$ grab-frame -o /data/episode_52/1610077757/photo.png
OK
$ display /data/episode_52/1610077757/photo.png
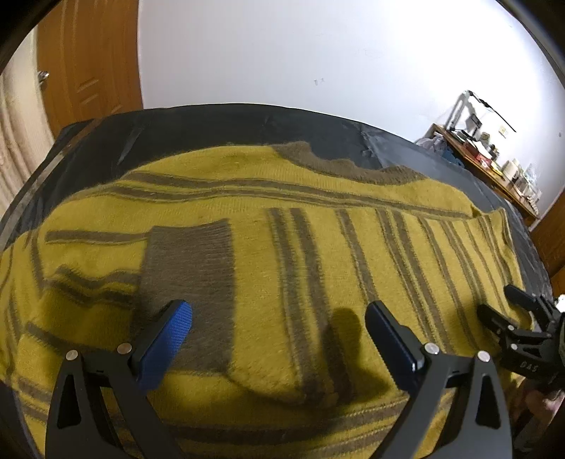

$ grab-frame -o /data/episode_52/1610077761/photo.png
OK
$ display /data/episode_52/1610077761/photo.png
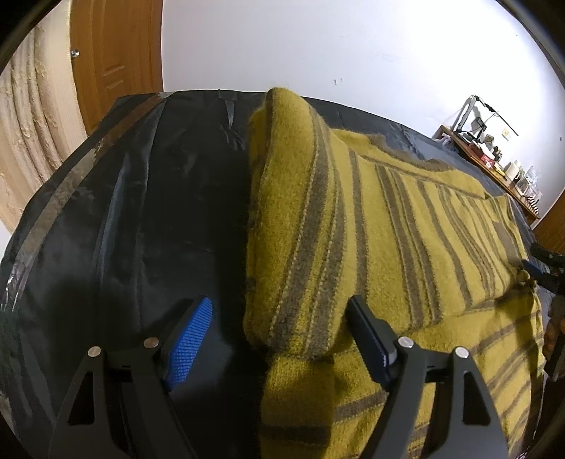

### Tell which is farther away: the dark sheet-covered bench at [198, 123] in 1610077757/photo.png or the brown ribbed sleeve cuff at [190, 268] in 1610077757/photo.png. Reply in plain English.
The dark sheet-covered bench.

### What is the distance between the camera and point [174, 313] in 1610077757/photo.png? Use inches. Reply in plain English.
Maybe 3.5 in.

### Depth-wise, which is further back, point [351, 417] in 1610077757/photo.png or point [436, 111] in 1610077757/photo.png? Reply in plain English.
Probably point [436, 111] in 1610077757/photo.png.

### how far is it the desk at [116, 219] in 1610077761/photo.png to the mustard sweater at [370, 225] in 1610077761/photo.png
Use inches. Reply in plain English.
My estimate is 8.0 in.

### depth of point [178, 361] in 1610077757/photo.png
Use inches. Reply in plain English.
I'd say 3.5 in.

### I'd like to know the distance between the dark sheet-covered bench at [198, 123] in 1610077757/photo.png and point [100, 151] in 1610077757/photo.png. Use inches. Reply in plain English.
roughly 5.7 in

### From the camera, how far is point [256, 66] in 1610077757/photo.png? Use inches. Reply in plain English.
About 39.9 in from the camera.

